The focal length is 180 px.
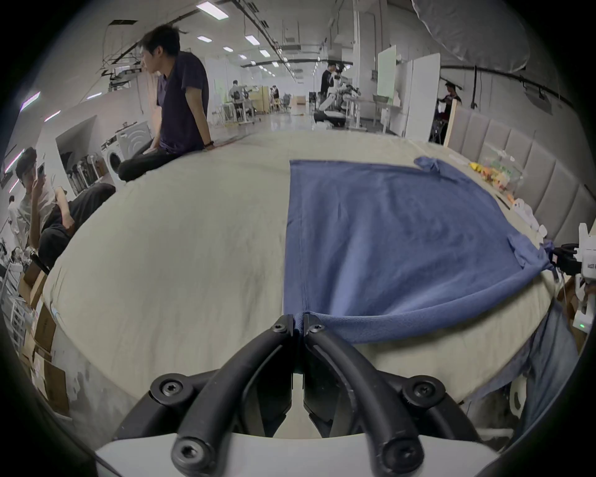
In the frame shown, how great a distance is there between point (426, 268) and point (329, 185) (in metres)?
0.25

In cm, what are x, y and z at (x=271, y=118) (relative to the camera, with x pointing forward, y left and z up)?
(455.0, 80.6, 367.8)

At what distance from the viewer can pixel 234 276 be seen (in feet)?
0.69

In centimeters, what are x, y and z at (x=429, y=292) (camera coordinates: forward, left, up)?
(17.7, -16.6, -6.7)

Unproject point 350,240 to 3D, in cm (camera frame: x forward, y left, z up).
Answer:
(24.9, -7.5, -0.2)

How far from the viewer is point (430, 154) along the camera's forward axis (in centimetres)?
64.4

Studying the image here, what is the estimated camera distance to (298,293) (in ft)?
0.64

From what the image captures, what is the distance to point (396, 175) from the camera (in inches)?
16.17

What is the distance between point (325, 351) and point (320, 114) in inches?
165.43

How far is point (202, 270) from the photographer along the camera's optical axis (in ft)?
0.71

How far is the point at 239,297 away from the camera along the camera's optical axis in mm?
190

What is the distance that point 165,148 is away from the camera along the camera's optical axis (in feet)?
2.15

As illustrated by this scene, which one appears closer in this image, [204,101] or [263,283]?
[263,283]

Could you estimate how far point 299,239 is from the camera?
25.4 cm

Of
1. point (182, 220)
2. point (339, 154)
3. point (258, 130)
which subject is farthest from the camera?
point (258, 130)

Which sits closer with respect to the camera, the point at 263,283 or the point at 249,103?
the point at 263,283

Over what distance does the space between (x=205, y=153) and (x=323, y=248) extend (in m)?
0.73

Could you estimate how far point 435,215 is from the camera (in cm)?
28.9

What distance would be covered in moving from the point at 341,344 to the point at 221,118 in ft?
22.88

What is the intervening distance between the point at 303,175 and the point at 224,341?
37.2 centimetres

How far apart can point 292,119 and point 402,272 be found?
519.3 cm

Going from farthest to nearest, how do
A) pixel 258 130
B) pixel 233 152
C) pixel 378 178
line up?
pixel 258 130 > pixel 233 152 > pixel 378 178

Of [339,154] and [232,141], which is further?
[232,141]
